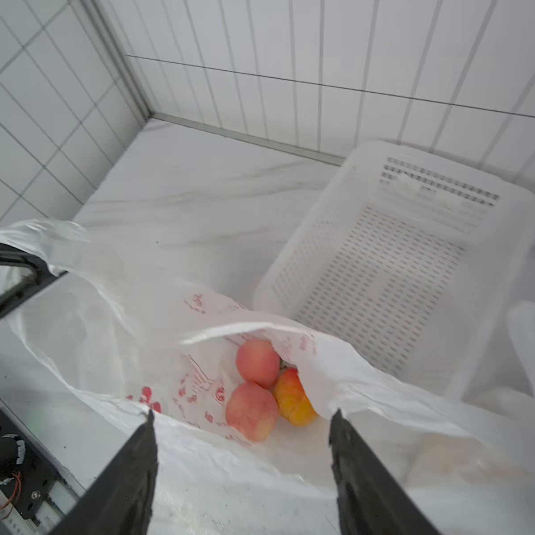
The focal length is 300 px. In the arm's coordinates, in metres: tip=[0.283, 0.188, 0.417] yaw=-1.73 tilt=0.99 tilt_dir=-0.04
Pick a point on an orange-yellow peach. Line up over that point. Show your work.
Orange-yellow peach: pixel (294, 404)
Spot straight below the gripper: (291, 448)
Gap right in the picture ~ 0.011 m
Gap up in the picture ~ 0.047 m
Picture right, in the arm's axes = (cos(yaw), sin(yaw)) = (cos(-1.73), sin(-1.73)) = (-0.159, -0.987)
Picture up, in the arm's axes = (-sin(yaw), cos(yaw)) = (0.987, -0.159)
Move = gap right * picture right + gap up * picture up = 0.011 * (-0.159, -0.987) + 0.047 * (0.987, -0.159) = (0.045, -0.018) m
Target = tip + move = (0.283, 0.188) + (0.045, -0.018) = (0.328, 0.170) m
Length of the move = sqrt(0.045**2 + (-0.018)**2) = 0.048 m
Lined up to begin with (within 0.02 m)? 0.048 >= 0.02, so no
